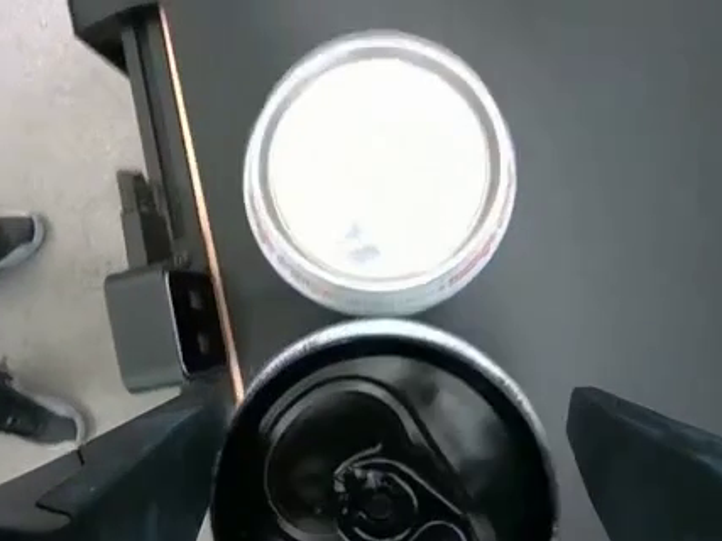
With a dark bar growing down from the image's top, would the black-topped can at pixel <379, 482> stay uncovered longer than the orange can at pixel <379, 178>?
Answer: yes
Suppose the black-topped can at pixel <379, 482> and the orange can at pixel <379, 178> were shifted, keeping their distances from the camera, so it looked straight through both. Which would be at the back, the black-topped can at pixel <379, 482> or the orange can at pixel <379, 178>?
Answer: the orange can
